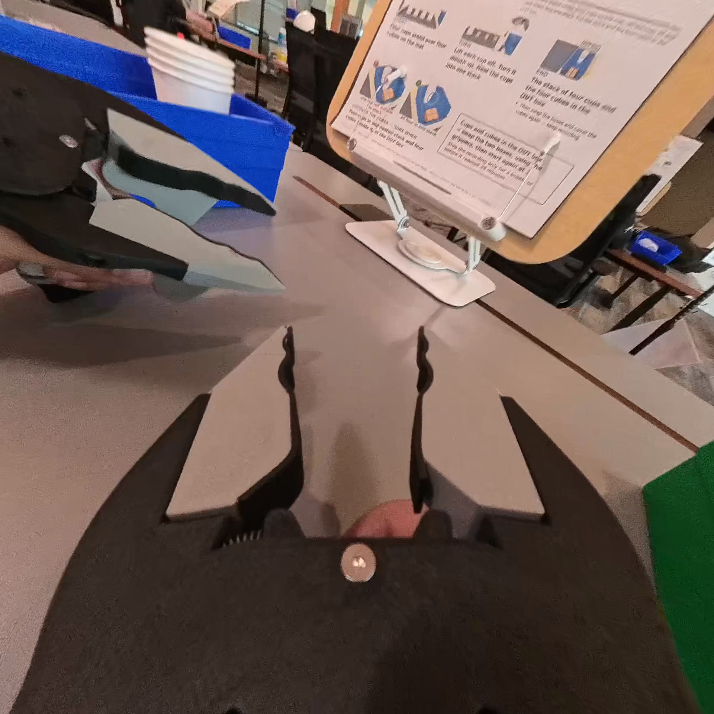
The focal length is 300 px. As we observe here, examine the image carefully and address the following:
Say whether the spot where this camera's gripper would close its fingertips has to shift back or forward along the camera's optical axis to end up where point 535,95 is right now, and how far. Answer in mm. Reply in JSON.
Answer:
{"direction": "forward", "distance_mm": 128}

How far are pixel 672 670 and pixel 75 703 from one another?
0.079 meters

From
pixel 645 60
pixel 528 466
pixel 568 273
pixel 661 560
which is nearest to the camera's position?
pixel 528 466

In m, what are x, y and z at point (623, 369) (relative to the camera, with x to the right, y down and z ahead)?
(0.385, 0.018, 0.432)

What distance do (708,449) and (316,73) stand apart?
6.937ft

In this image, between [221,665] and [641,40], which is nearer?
[221,665]

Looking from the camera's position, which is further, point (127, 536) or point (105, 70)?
point (105, 70)

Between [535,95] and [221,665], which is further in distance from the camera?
[535,95]

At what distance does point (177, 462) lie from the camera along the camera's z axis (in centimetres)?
7.1

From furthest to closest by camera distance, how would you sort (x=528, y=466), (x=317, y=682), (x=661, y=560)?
(x=661, y=560) > (x=528, y=466) > (x=317, y=682)

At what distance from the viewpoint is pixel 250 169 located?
1.227 ft

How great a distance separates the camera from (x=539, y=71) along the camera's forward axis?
277mm

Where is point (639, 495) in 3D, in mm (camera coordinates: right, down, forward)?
(242, 119, 257)

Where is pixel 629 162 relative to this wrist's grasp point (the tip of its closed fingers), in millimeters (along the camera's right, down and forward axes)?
(234, -152, 104)

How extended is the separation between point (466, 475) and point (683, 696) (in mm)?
38

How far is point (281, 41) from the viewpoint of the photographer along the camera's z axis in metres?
2.445

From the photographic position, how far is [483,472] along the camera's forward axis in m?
0.069

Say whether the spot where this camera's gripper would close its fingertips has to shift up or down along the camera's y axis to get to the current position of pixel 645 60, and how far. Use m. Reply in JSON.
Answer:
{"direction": "up", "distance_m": 0.228}

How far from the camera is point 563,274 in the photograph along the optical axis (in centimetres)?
150.0

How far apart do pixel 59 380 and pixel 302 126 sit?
10.030 ft

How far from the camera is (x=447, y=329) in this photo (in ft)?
1.159

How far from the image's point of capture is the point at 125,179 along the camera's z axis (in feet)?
0.575

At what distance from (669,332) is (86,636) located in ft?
8.179

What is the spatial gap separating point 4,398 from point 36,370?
20 mm

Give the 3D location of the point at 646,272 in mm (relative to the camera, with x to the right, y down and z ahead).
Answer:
(1551, -456, 1607)

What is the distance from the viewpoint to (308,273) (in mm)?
342

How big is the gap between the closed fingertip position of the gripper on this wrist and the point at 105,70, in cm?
50.8
